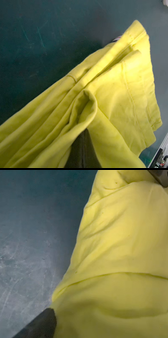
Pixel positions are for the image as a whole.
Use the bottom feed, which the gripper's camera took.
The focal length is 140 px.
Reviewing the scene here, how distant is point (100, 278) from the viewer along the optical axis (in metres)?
0.112

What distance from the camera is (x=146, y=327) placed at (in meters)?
0.088

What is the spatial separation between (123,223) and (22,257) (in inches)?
5.48

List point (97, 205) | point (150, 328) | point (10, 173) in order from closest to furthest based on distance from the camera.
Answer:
point (150, 328) → point (97, 205) → point (10, 173)

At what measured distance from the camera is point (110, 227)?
0.408 ft

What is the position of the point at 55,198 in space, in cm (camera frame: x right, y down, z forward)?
(-3.6, -6.9, 19.9)

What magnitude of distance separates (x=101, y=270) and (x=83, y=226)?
0.059 metres

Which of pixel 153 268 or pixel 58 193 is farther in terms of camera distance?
pixel 58 193

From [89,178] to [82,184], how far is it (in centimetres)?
1.3

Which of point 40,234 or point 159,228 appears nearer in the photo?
point 159,228

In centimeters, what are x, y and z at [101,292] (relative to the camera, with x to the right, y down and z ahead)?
(1.3, 2.6, 10.6)

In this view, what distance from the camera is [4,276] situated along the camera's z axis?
0.206 m

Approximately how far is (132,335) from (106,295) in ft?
0.091

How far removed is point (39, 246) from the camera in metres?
0.205

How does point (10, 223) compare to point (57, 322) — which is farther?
point (10, 223)

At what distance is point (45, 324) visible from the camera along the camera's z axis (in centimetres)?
9.7

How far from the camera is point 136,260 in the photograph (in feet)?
0.363

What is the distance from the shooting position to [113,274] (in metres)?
0.111

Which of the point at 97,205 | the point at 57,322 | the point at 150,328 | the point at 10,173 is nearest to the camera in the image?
the point at 150,328

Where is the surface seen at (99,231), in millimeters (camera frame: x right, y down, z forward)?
(15, -19, 129)

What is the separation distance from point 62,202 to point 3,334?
0.552 feet

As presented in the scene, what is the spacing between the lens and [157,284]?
10.2 centimetres

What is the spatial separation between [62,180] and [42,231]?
0.069 metres
